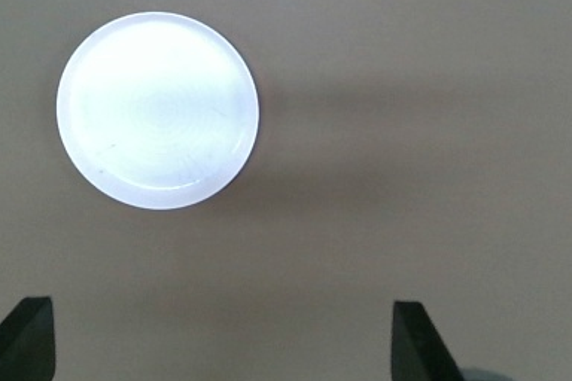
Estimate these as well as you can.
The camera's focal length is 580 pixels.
- Distance from the jaw tips to the round plate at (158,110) along the approach axis? Answer in centimetres.
- about 38.4 centimeters
- Would you say the round plate is left or right of the gripper?
- left
- Which way, up or down in its own camera frame, should the end effector shift to point directly at the round plate?
- up
